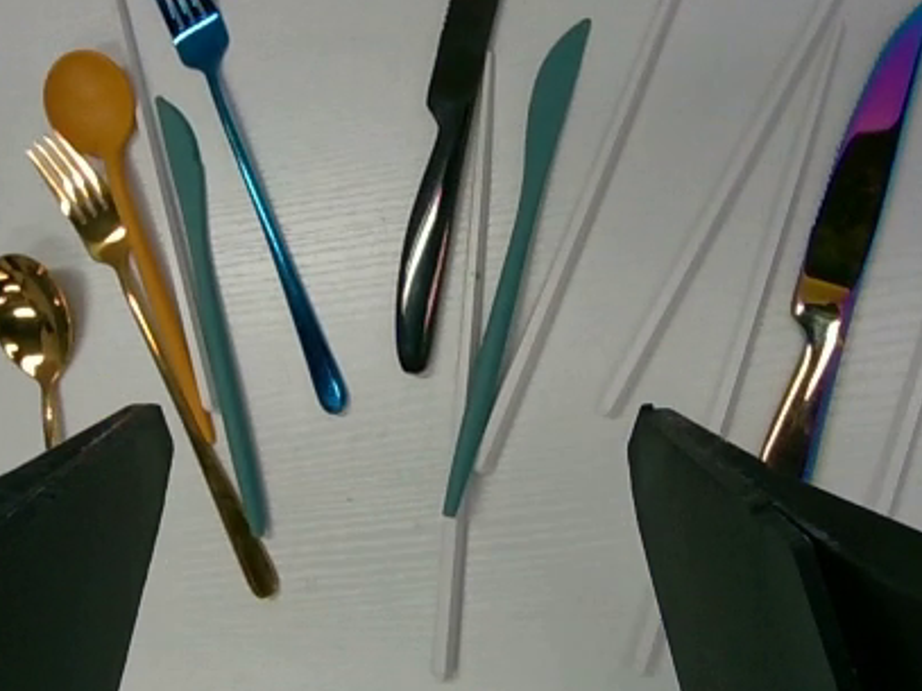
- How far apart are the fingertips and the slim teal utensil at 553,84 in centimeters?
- 21.6 cm.
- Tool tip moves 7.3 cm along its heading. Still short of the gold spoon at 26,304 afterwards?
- Yes.
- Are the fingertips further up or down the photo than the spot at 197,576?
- Up.
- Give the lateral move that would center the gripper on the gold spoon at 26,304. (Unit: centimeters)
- Left: 15.2 cm.
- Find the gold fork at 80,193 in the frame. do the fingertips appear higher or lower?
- Lower.
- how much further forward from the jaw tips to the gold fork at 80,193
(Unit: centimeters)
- 20.3 cm.
